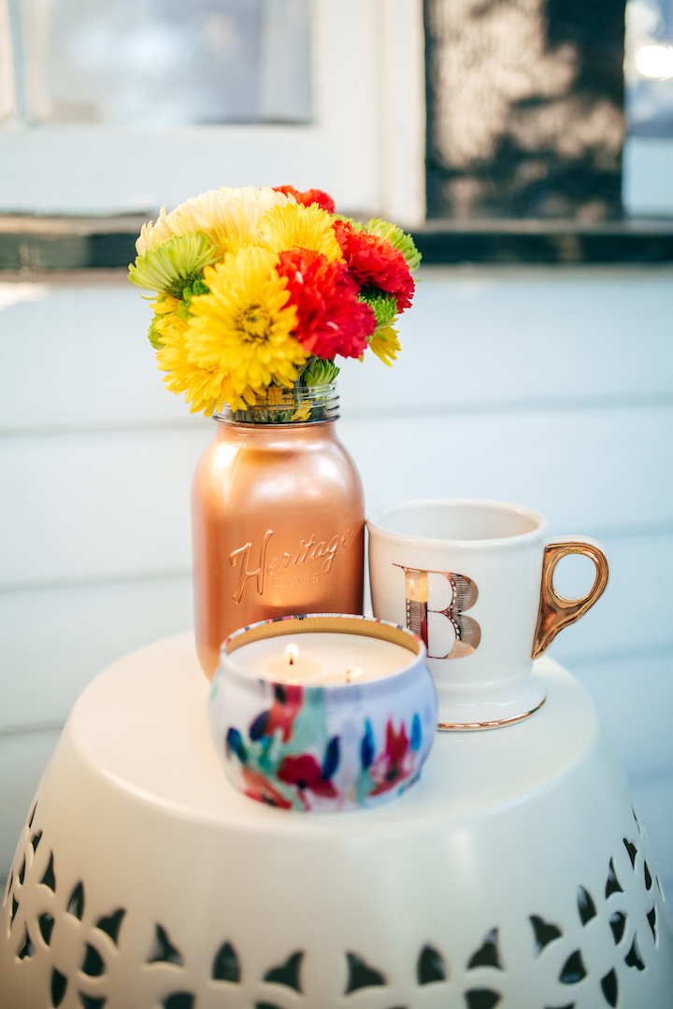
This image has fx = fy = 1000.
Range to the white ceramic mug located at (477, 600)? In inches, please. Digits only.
21.2
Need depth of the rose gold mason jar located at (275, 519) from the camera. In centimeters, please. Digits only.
54.1
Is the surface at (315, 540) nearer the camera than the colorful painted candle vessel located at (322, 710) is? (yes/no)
no
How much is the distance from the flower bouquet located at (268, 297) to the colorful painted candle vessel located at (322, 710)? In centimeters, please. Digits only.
20.0
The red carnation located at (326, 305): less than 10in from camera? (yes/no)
no
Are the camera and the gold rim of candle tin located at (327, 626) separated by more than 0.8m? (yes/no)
no
